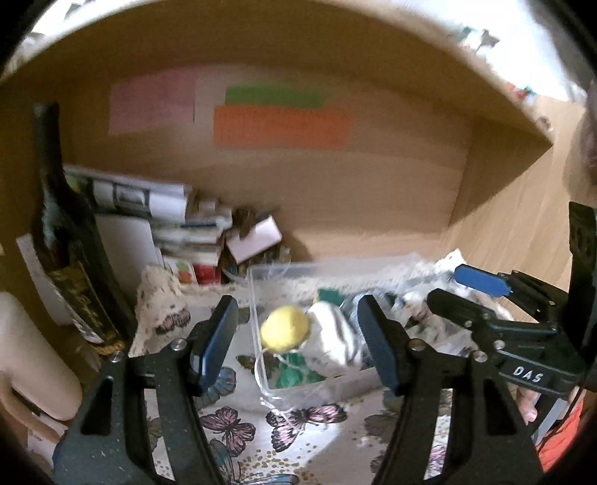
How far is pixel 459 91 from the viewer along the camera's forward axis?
20.2 cm

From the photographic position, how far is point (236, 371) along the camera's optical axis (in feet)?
0.71

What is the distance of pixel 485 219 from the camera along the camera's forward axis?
37.4 centimetres

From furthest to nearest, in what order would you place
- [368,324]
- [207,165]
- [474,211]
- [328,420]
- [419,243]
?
[419,243], [474,211], [207,165], [328,420], [368,324]

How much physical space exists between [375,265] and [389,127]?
0.793 ft

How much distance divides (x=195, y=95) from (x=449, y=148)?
1.603ft

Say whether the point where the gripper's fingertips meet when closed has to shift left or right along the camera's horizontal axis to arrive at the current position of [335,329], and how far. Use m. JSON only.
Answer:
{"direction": "right", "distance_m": 0.034}

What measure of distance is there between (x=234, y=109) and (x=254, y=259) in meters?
0.22

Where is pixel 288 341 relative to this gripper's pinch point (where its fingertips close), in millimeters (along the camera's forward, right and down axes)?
(61, -8, 54)

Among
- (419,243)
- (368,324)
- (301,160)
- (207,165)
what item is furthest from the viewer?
(419,243)

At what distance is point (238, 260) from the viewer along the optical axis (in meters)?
0.31

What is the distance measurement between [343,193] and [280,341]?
11.18 inches

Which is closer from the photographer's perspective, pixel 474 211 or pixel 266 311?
pixel 266 311

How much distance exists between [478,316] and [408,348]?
8.6cm

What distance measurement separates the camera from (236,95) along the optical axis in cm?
27.2

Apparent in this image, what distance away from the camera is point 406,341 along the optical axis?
0.242 ft

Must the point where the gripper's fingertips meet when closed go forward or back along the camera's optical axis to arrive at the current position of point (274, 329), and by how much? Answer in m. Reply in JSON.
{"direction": "forward", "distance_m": 0.060}

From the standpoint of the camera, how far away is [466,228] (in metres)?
0.43

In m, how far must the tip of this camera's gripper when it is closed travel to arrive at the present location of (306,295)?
0.21

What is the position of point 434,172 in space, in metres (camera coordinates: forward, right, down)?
(0.410, 0.289, -0.146)

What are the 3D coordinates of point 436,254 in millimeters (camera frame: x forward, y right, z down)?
(536, 372, 37)

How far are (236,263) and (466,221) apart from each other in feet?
1.65

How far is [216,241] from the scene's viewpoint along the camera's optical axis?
249 mm

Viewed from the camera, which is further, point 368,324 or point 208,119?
point 208,119

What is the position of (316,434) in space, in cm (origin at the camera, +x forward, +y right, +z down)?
(16.3, 1.8, 18.7)

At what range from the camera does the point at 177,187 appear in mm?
197

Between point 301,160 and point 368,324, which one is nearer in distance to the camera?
point 368,324
